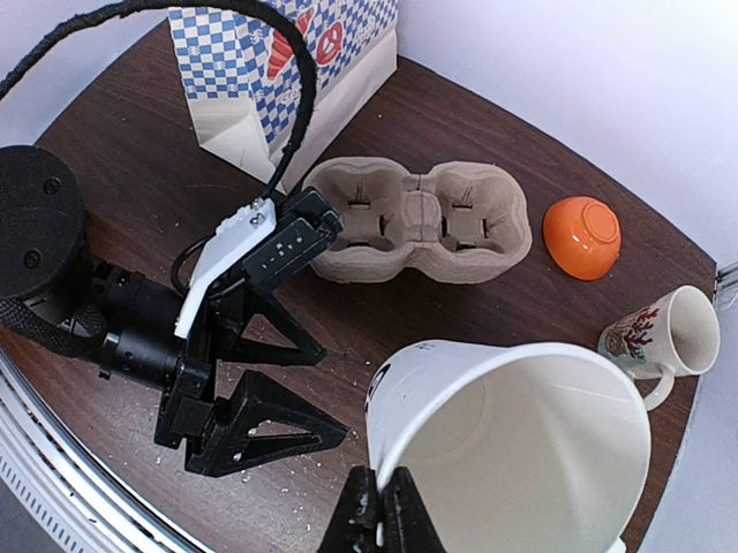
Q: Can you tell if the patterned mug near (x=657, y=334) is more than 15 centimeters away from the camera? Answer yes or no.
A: yes
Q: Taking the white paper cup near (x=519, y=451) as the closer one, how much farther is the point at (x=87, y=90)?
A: 35.4 centimeters
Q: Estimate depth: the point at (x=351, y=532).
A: 6.2 centimeters
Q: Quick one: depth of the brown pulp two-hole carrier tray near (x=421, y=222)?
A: 34.0 centimeters
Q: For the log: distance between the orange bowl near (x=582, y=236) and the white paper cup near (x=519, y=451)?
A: 36.1 centimeters
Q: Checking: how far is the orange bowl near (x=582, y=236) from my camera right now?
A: 42.9 centimeters
